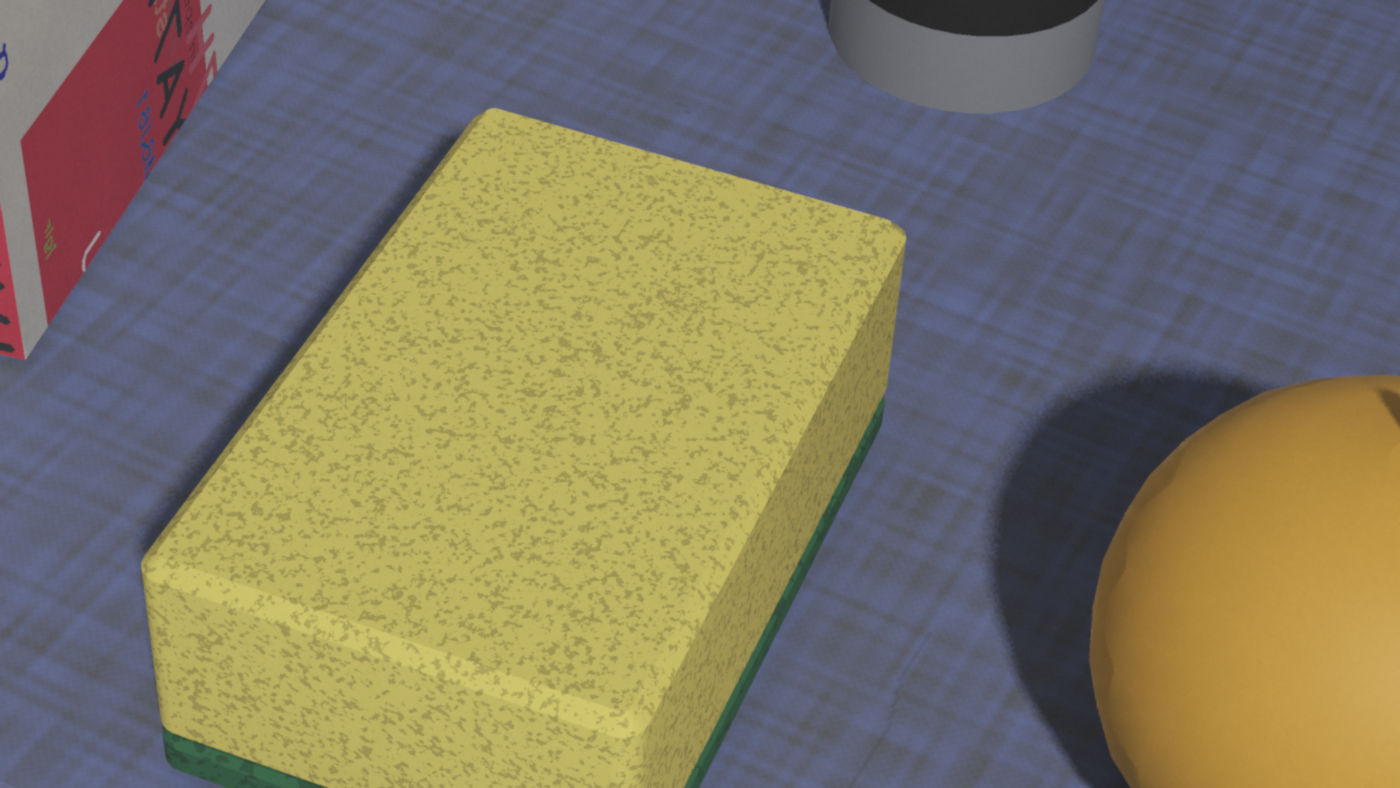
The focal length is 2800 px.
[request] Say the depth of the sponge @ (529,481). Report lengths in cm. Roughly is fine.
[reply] Depth: 33 centimetres.
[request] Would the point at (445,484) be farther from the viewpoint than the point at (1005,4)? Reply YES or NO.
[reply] NO
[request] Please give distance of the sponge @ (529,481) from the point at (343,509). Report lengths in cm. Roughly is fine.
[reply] It comes to 2 centimetres.
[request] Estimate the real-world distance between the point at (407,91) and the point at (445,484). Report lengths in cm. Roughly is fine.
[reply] roughly 13 centimetres
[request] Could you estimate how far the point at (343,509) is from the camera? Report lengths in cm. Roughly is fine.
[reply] Estimated at 32 centimetres.
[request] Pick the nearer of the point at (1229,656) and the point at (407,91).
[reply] The point at (1229,656) is closer.
